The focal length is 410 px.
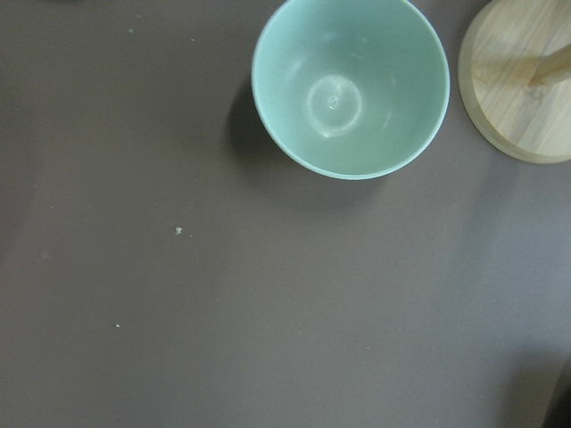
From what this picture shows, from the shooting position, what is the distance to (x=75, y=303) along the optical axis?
0.30 meters

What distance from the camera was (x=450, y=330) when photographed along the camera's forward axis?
33.4 cm

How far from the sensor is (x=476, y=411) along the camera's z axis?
33.4cm

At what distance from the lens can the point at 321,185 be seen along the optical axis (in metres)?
0.33

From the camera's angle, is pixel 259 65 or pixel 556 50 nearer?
pixel 259 65

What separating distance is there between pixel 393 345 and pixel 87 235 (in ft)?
0.82

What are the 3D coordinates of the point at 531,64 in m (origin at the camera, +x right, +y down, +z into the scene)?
(0.201, -0.122, 0.337)

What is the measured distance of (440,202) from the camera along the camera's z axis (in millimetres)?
337

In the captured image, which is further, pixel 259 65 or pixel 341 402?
pixel 341 402

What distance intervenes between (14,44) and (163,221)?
0.17 m

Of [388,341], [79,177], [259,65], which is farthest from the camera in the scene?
[388,341]

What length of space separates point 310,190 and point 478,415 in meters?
0.23

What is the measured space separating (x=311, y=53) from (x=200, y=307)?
0.21 metres

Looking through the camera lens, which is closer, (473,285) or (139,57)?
(139,57)

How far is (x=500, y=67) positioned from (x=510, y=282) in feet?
0.58

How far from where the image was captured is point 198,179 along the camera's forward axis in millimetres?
315

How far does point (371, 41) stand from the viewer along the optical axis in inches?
11.91

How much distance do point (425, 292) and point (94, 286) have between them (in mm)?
256

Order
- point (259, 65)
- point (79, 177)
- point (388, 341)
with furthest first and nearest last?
point (388, 341)
point (79, 177)
point (259, 65)

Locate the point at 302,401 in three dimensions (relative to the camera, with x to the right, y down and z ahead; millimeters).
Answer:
(13, 146, 319)

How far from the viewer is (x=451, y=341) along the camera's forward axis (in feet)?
1.09

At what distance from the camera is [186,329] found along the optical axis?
31.1 centimetres

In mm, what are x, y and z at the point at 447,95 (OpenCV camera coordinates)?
(109, -79, 280)
